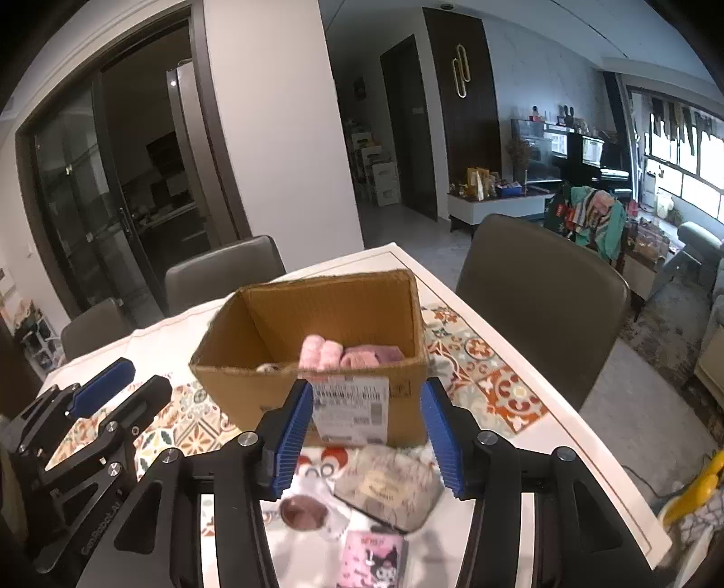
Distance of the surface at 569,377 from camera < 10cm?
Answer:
Nope.
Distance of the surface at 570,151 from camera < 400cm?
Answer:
Yep.
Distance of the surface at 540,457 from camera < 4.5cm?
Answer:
Nope.
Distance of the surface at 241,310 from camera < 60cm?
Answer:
Yep.
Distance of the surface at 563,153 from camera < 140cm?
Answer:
Nope.
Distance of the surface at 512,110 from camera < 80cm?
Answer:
Nope.
